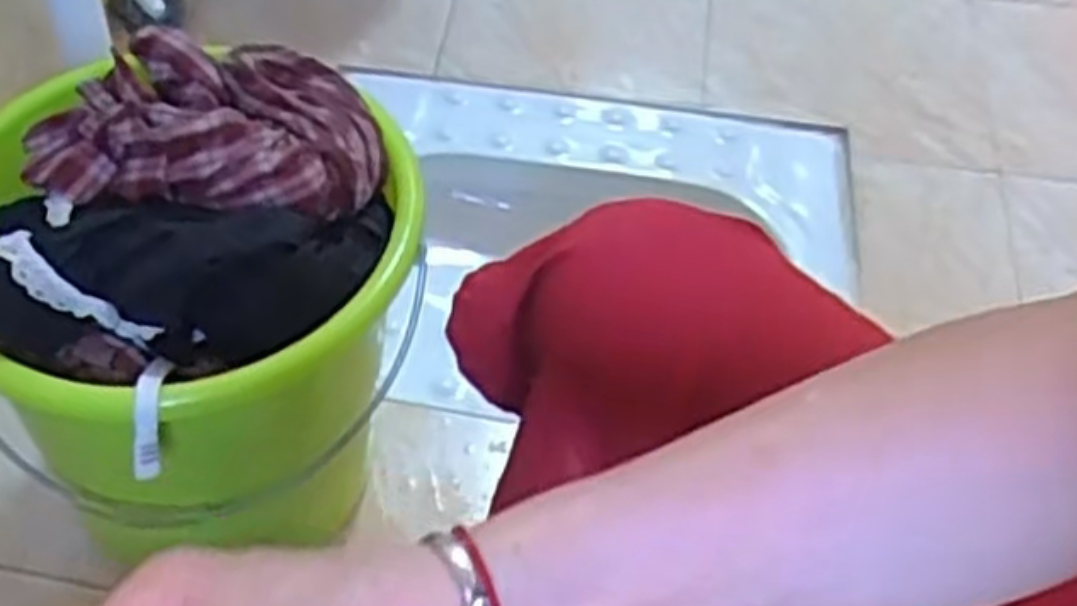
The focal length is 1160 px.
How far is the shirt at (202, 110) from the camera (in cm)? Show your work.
Edges: (24, 138), (386, 151)
Actual span ≈ 23.2 cm
Apparent span = √((386 − 24)² + (151 − 138)²) = 362 px
Distance = focal length × actual span ÷ apparent span = 1160 × 23.2 ÷ 362 = 74.3 cm
